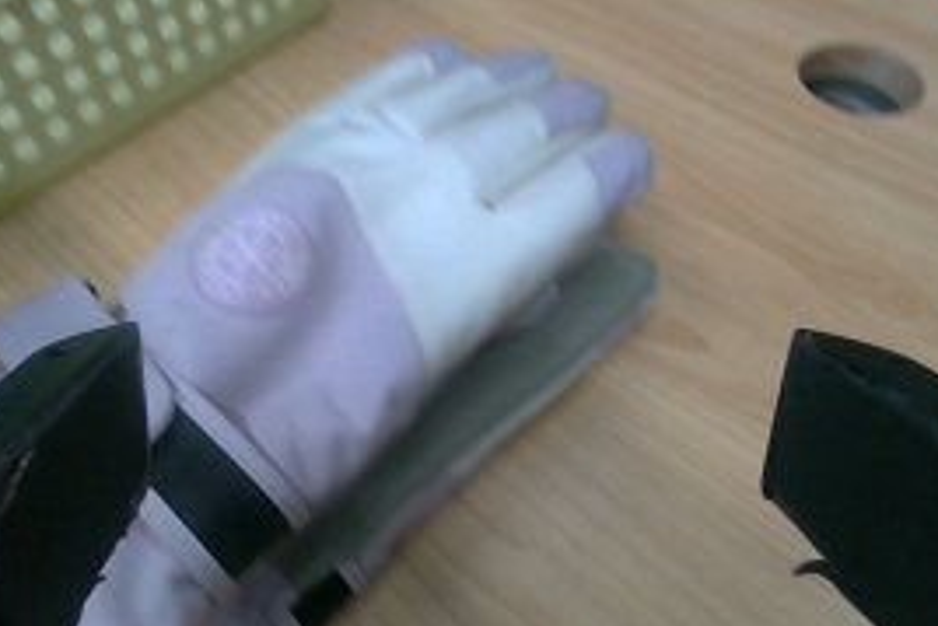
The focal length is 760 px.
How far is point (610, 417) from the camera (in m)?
0.239
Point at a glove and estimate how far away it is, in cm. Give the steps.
Pixel: (390, 236)
Endpoints: (152, 261), (368, 456)
Size in the image = sqrt((368 - 152)**2 + (456 - 261)**2) = 291 px
True size ~ 7.3 cm
Depth = focal length * true size / size in the image = 760 * 7.3 / 291 = 19.1 cm
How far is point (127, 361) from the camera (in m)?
0.086
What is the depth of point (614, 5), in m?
0.367
